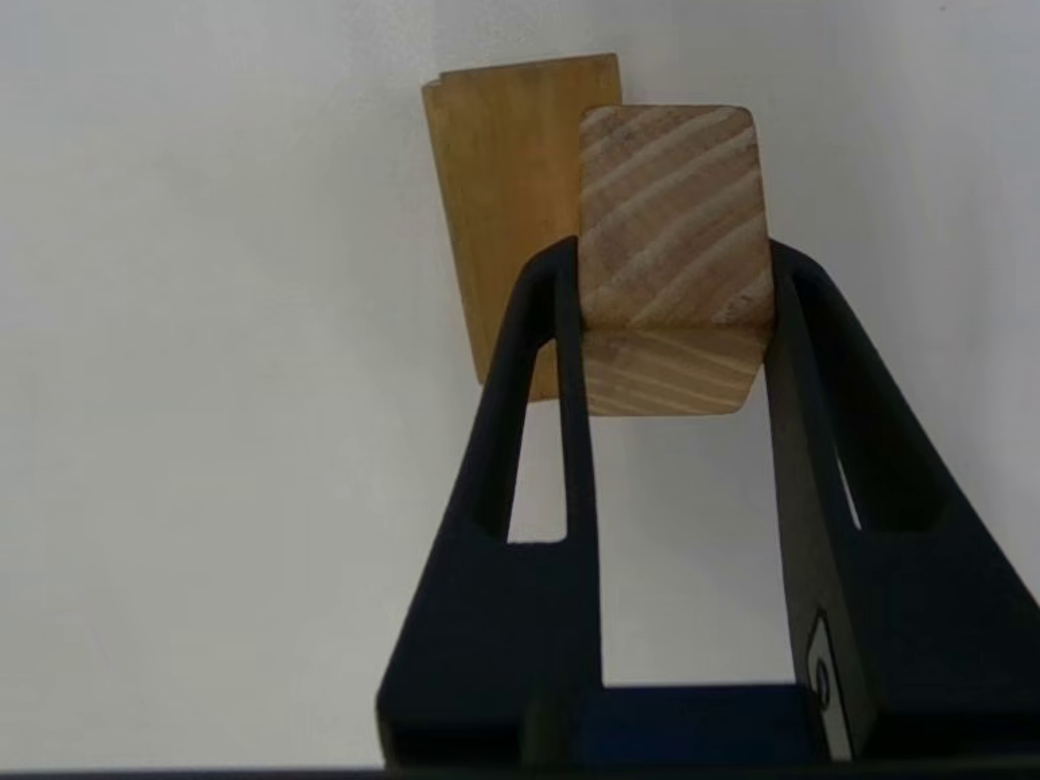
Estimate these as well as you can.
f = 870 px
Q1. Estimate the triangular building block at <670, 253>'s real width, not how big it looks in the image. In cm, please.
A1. 2.5 cm.

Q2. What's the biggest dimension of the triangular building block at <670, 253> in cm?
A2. 4.6 cm.

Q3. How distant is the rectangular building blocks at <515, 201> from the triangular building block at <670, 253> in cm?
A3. 5.3 cm.

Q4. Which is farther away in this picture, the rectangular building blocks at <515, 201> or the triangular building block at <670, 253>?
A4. The rectangular building blocks.

